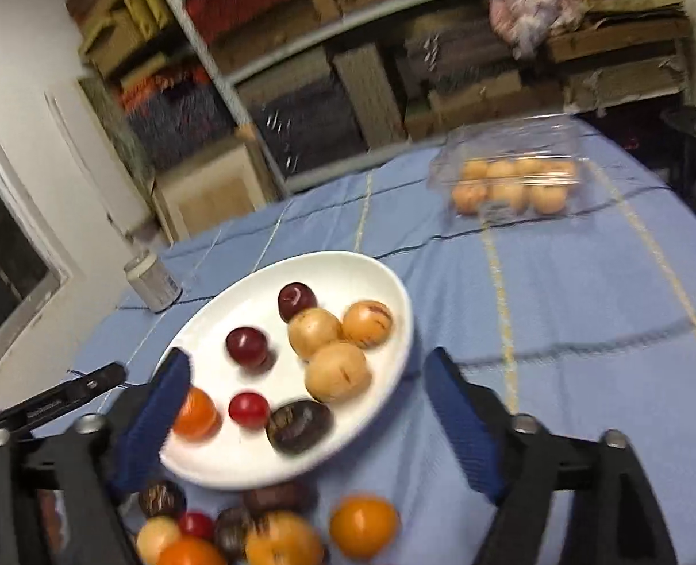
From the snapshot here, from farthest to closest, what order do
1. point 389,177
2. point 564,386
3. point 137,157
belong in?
point 137,157
point 389,177
point 564,386

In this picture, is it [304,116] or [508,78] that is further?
[304,116]

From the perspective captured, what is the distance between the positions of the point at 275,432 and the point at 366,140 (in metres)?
1.260

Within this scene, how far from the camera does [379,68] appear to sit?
110.0 centimetres

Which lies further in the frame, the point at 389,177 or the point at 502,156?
the point at 389,177

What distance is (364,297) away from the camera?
1.056ft

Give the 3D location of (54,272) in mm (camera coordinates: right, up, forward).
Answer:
(-1247, 22, 1128)

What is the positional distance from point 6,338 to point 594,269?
1.664 m

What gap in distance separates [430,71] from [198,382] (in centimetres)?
118.7

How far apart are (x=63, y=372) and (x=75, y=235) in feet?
1.936

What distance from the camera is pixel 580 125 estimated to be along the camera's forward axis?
15.98 inches

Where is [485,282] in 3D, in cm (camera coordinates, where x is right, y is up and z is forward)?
(12.0, -0.1, 29.2)

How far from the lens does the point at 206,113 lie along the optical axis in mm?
1323

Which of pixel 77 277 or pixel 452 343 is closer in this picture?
pixel 452 343

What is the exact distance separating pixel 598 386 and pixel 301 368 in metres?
0.235

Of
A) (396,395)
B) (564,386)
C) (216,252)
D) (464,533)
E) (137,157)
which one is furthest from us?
(137,157)

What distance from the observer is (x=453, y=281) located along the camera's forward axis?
31.0 cm

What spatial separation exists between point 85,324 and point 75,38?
147.8 centimetres

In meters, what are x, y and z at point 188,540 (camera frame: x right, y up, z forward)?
(-0.094, -0.167, 0.163)

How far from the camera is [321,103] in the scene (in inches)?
47.46

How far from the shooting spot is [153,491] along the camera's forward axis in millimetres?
201

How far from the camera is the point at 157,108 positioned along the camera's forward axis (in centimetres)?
133.3

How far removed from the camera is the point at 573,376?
19.2 centimetres
